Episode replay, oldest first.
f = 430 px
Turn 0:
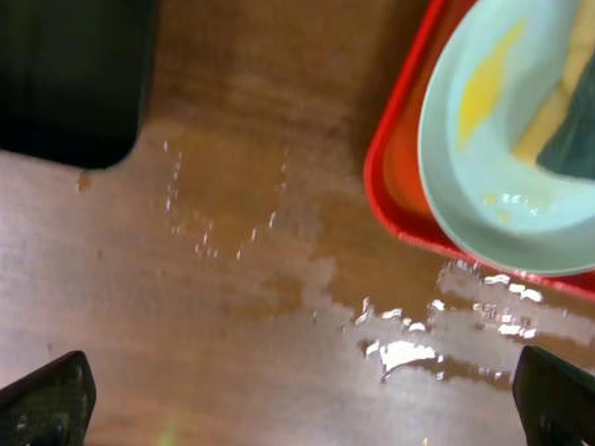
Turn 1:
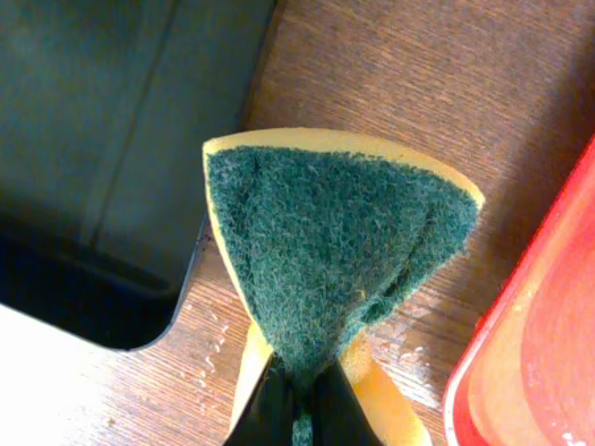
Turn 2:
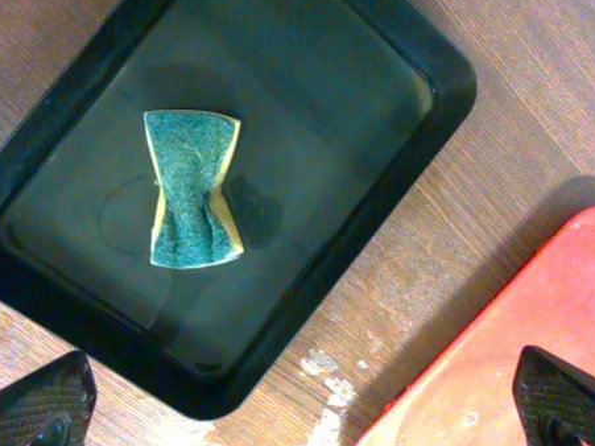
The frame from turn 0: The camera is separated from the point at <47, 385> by 3.1 in.
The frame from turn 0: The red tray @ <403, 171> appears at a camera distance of 10.1 in.
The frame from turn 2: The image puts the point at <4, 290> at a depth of 9.4 in.
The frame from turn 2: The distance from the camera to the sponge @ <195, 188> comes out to 9.9 in.
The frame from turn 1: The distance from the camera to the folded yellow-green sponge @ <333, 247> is 3.3 in.
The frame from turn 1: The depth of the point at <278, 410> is 2.6 in.
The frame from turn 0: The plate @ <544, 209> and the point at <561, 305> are 3.3 in apart.
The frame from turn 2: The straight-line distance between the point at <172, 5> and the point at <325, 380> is 10.5 in.
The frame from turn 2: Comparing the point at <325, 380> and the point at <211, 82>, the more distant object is the point at <325, 380>.
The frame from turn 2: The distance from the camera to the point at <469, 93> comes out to 10.7 in.
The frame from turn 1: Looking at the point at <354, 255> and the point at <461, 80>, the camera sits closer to the point at <354, 255>.
